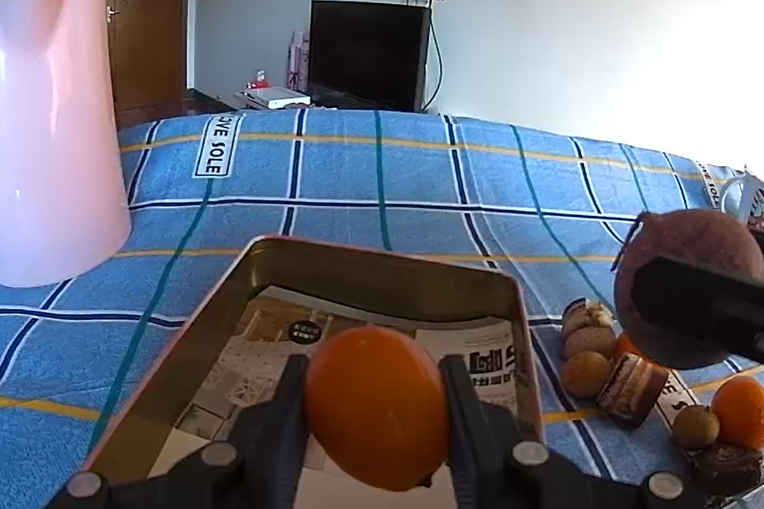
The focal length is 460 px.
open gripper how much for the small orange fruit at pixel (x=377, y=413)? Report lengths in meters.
0.032 m
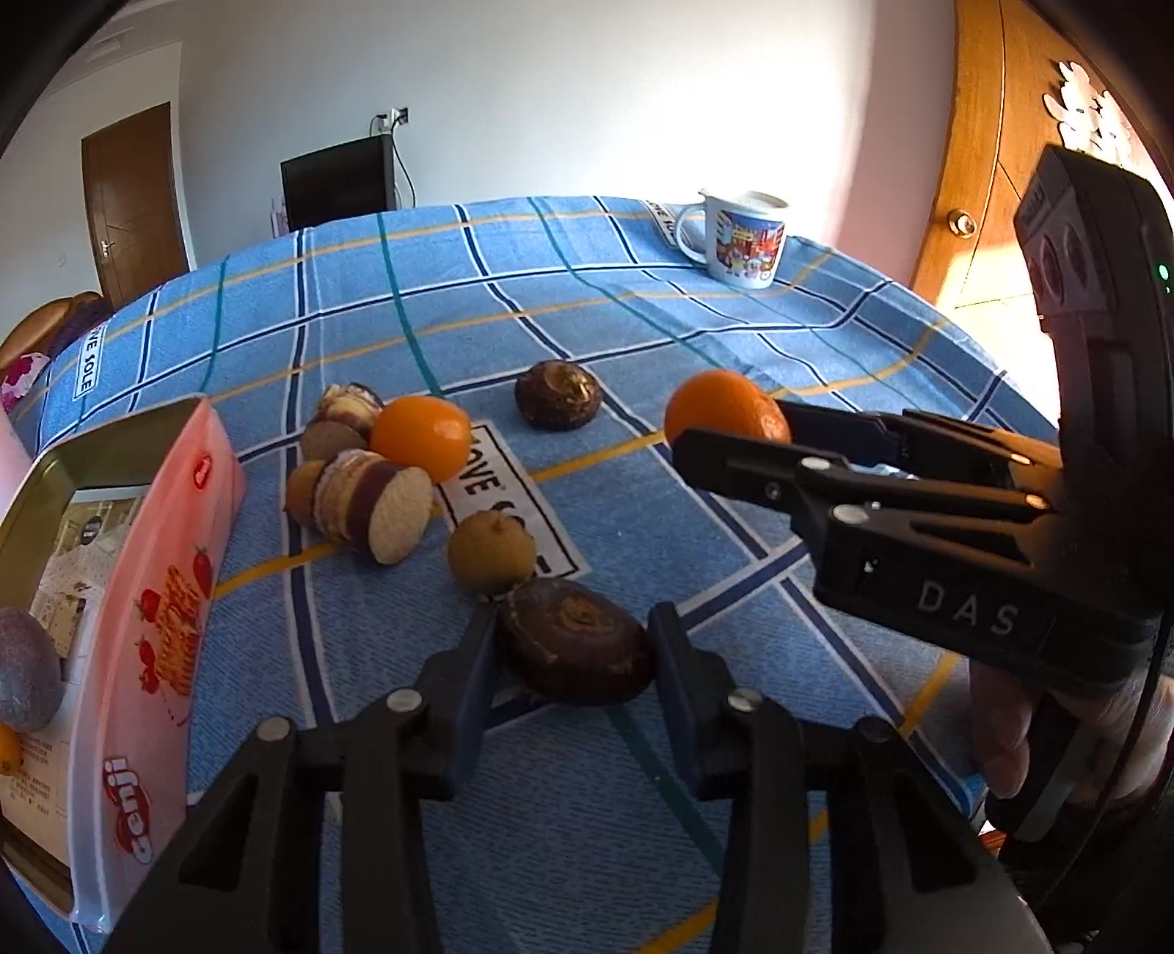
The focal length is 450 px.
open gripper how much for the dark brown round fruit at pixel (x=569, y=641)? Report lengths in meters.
0.042 m
